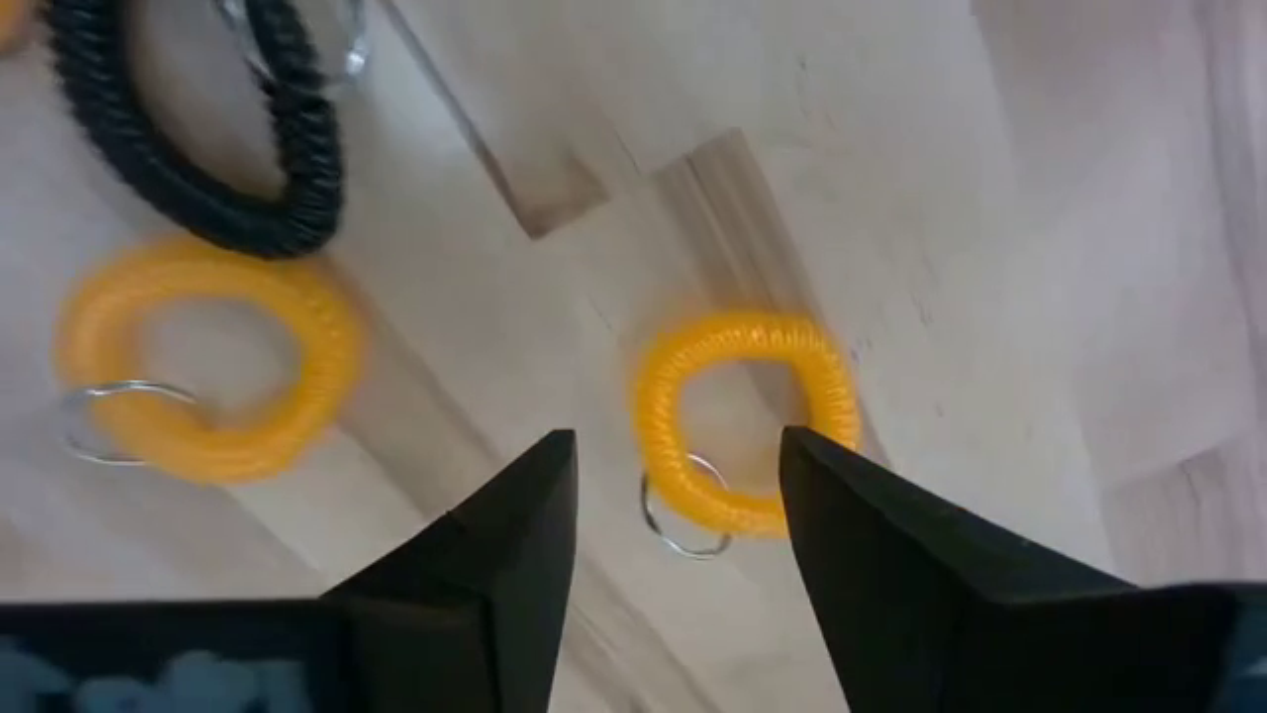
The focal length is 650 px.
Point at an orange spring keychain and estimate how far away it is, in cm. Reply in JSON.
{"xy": [179, 270], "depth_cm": 11.6}
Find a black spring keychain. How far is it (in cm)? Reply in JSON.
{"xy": [274, 228], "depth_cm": 10.9}
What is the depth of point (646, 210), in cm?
12.2
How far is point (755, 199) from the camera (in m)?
0.122
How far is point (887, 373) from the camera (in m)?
0.141
